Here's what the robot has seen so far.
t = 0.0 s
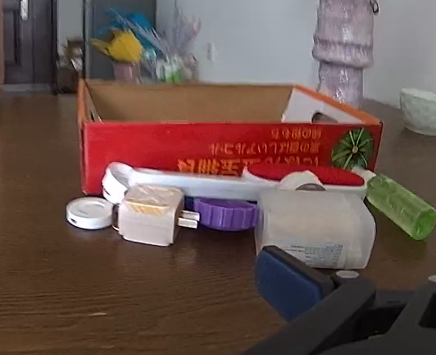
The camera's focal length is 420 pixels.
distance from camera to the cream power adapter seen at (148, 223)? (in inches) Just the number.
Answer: 12.2
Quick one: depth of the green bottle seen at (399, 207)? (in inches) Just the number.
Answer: 14.5
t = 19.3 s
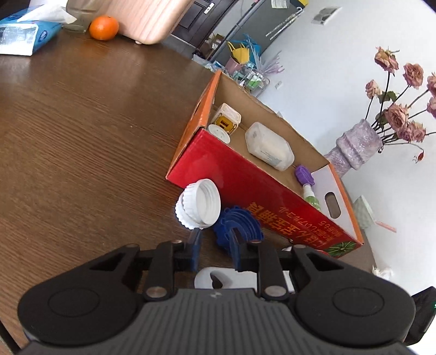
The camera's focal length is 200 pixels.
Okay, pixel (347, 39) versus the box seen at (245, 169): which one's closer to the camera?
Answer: box seen at (245, 169)
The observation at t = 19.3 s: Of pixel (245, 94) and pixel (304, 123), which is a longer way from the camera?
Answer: pixel (304, 123)
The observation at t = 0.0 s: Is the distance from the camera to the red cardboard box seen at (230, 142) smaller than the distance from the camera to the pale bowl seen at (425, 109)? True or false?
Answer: True
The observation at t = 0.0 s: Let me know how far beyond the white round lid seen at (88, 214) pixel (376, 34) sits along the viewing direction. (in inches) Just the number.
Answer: 27.1
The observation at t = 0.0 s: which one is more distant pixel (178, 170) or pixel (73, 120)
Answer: pixel (73, 120)
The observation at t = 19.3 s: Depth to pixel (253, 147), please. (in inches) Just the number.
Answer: 13.1
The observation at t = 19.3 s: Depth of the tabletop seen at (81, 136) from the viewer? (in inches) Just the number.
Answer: 6.5
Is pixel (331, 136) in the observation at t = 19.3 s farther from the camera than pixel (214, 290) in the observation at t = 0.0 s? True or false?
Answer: True
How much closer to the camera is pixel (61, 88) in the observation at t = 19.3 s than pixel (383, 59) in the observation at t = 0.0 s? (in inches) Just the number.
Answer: 32.8
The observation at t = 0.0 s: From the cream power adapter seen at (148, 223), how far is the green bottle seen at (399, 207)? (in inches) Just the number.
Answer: 9.0
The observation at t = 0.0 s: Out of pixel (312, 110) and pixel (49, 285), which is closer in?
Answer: pixel (49, 285)
